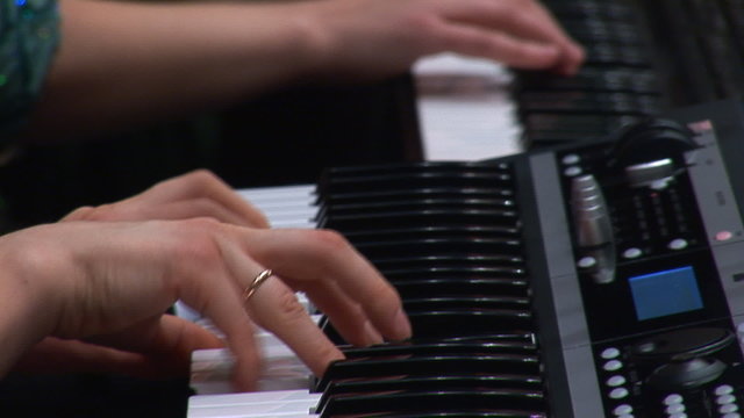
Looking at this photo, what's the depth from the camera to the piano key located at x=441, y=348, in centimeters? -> About 87.7 centimeters.
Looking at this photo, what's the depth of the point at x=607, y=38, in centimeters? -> About 120.0 centimeters.
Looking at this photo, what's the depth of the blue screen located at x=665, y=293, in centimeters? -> About 88.9 centimeters.
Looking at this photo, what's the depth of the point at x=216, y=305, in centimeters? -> About 88.4 centimeters.
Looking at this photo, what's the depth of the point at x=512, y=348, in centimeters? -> About 87.7 centimeters.
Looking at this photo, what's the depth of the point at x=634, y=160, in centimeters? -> About 96.4 centimeters.
